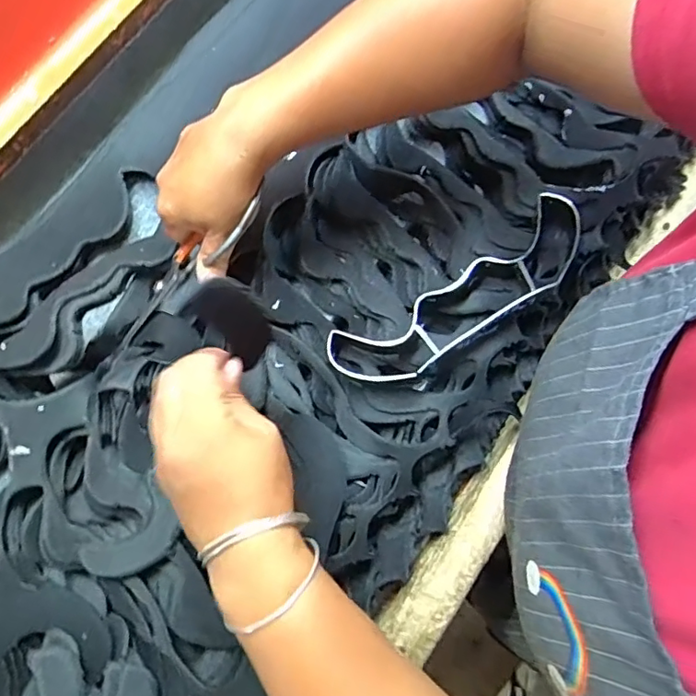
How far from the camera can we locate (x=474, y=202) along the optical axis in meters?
0.489

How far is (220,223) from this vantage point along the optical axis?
1.310 feet

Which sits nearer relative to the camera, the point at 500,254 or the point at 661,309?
the point at 661,309

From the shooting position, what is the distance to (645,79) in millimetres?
271

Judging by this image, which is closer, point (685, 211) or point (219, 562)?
point (219, 562)

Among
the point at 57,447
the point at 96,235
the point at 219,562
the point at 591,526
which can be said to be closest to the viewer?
the point at 591,526

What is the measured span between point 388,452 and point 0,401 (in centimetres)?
30.2

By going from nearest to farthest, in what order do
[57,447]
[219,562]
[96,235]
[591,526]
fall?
[591,526], [219,562], [57,447], [96,235]

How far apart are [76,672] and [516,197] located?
1.696 feet

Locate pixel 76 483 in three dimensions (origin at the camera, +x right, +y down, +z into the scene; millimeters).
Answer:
(-224, 112, 450)

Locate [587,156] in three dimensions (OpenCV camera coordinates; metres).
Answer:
(0.208, -0.166, 0.474)

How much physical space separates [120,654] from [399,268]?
0.381 meters

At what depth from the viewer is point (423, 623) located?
423mm

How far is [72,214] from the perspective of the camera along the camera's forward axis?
486 millimetres

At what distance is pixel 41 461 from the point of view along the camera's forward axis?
0.430 m

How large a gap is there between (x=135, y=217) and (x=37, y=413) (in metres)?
0.204

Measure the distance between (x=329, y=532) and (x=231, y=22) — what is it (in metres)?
0.474

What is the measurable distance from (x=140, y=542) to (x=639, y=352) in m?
0.376

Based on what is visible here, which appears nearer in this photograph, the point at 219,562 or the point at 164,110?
the point at 219,562

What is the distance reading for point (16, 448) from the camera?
1.386 feet

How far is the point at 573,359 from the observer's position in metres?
0.303

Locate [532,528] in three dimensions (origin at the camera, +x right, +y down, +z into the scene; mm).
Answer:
(101, 99, 298)

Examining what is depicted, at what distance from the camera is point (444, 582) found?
428 millimetres
